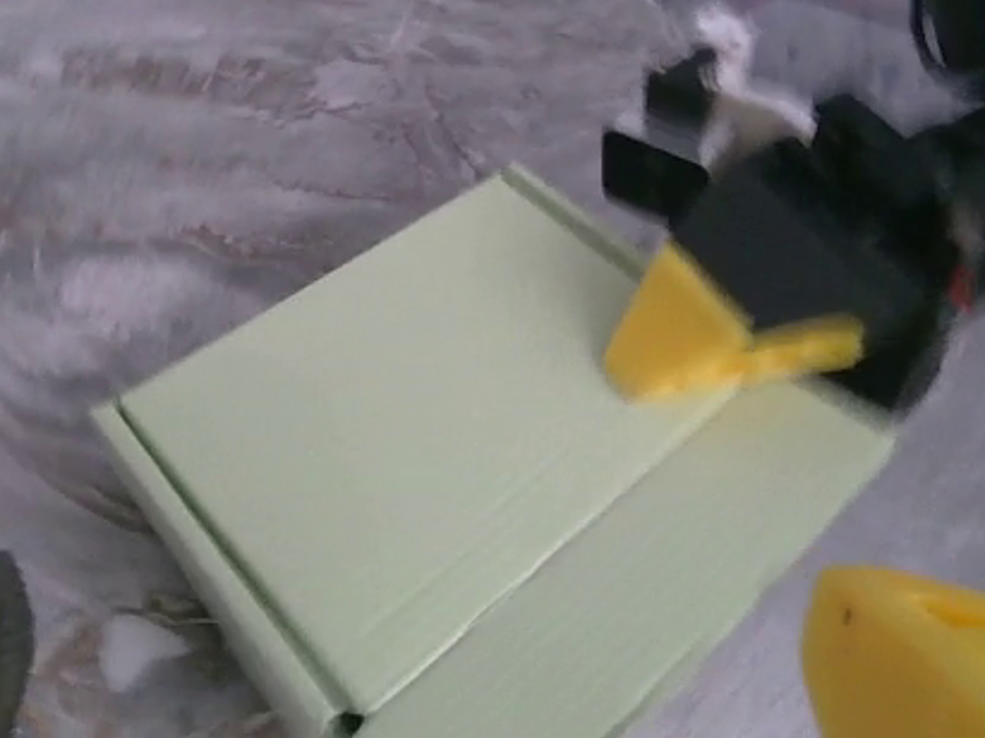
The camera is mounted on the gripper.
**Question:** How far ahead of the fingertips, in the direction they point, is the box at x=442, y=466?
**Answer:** About 12.1 centimeters.

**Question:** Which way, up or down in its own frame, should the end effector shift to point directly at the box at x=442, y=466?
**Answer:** Down.

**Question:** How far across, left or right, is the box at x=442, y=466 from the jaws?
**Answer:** Right 1.0 centimeters.

